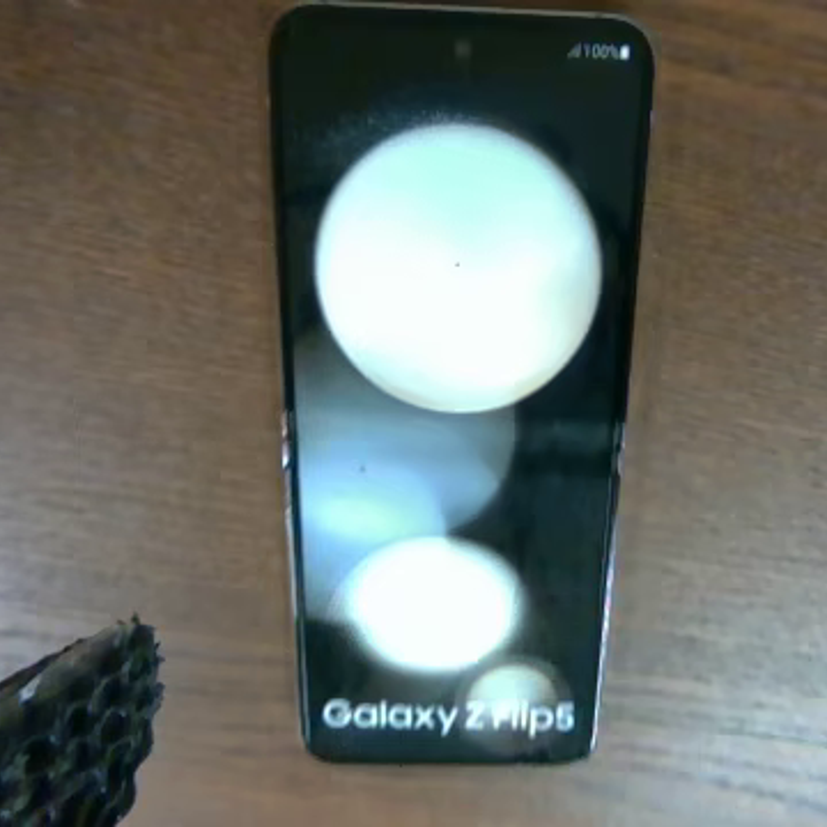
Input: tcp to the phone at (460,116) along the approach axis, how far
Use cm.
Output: 7.9 centimeters.
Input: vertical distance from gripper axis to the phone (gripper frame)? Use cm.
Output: Up 6.1 centimeters.
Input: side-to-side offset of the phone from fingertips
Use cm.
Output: Left 1.0 centimeters.
